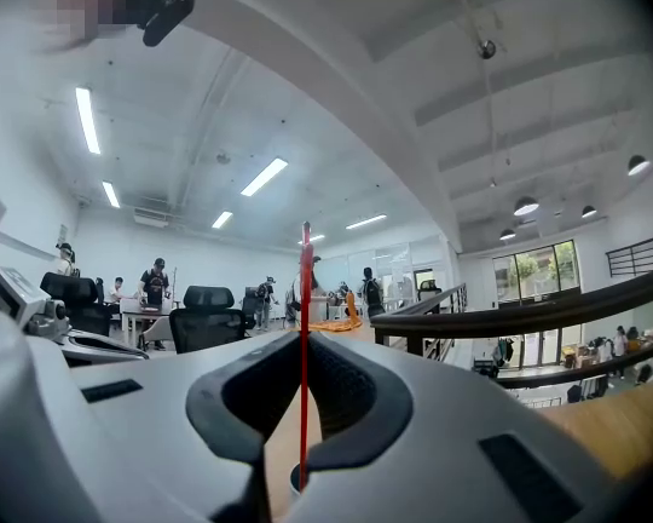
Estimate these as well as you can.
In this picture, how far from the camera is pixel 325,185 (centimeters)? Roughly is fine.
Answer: 458 cm
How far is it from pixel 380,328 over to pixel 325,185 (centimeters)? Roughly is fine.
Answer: 447 cm
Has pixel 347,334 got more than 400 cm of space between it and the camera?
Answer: no
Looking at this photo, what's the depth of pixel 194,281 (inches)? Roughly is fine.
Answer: 187 in
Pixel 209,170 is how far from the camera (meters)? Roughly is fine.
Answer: 3.24 m
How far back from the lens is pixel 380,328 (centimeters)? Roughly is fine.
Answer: 74 cm
